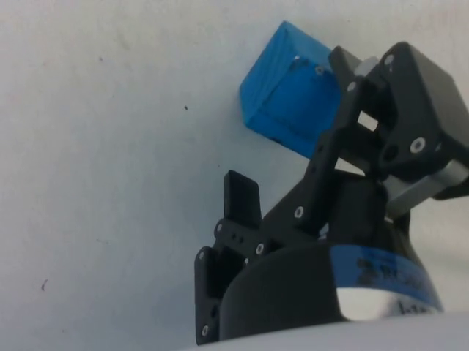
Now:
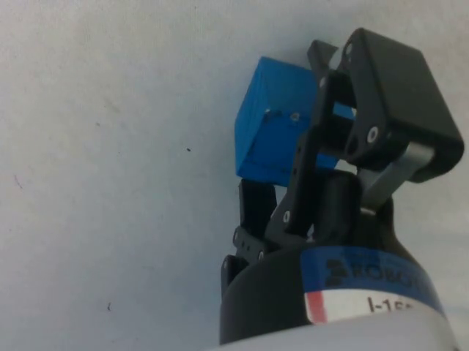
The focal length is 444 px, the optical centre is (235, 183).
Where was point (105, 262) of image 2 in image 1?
[57, 228]
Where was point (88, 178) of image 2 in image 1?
[70, 120]
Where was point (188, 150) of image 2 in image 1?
[186, 108]
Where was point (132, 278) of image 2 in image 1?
[80, 253]
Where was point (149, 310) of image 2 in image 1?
[88, 296]
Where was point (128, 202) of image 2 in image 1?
[105, 158]
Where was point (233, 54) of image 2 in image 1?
[258, 12]
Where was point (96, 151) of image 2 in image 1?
[89, 90]
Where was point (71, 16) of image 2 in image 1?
out of view
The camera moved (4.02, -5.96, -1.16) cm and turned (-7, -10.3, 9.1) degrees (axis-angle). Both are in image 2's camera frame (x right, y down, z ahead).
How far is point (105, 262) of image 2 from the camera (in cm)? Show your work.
In image 1: (57, 228)
Lens distortion: small
Corrected for the turn = (57, 228) rotated by (7, 10.3, -9.1) degrees = (150, 193)
Disparity in y = 193 − 262 = -69 px
Pixels from centre = 193 − 183 = 10 px
Depth = (focal length × move down − pixels from centre × move ahead) / disparity = (444 × (-5.96) − 10 × (-1.16)) / (-69) = (-2646.24 − (-11.6)) / (-69) = -2634.64 / (-69) = 38.2 cm
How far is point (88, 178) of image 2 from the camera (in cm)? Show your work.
In image 1: (70, 120)
Lens distortion: small
Corrected for the turn = (70, 120) rotated by (7, 10.3, -9.1) degrees = (142, 88)
Disparity in y = 88 − 178 = -90 px
Pixels from centre = 88 − 183 = -95 px
Depth = (focal length × move down − pixels from centre × move ahead) / disparity = (444 × (-5.96) − (-95) × (-1.16)) / (-90) = (-2646.24 − 110.2) / (-90) = -2756.44 / (-90) = 30.6 cm
